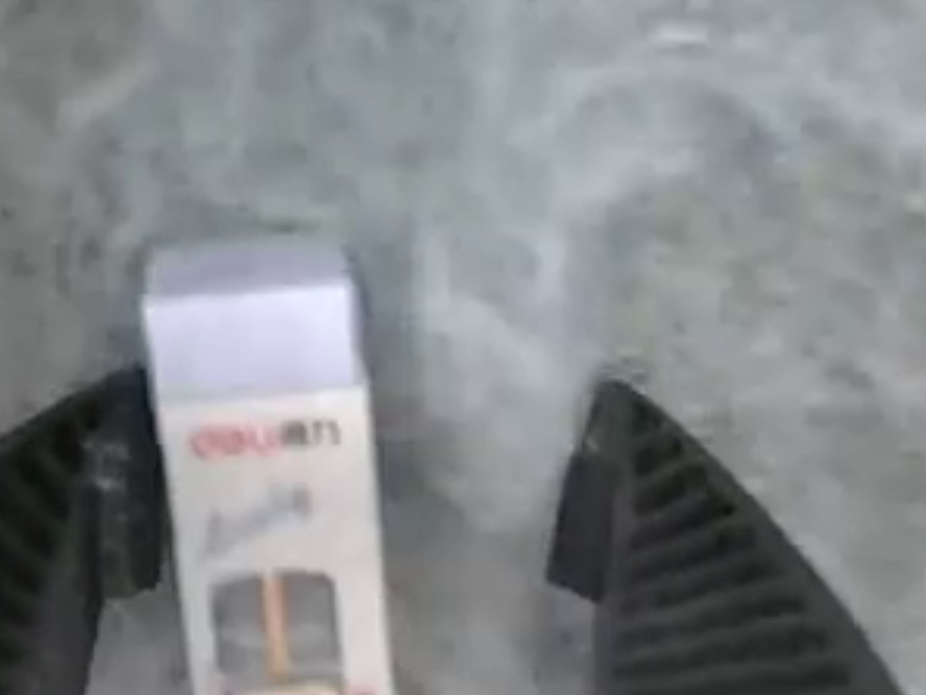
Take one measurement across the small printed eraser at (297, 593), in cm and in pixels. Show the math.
Actual span ≈ 1.6 cm
Opposite edges: (181, 607), (383, 583)
Span in pixels = sqrt((383 - 181)^2 + (607 - 583)^2) = 203 px
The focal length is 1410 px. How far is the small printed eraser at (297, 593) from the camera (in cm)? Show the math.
Distance from the camera = focal length * actual span / span in pixels = 1410 * 1.6 / 203 = 11.1 cm
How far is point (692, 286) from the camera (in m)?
0.122
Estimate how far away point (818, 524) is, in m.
0.128
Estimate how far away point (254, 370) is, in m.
0.107
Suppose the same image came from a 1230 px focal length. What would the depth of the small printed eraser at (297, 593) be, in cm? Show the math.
Distance from the camera = focal length * actual span / span in pixels = 1230 * 1.6 / 203 = 9.7 cm
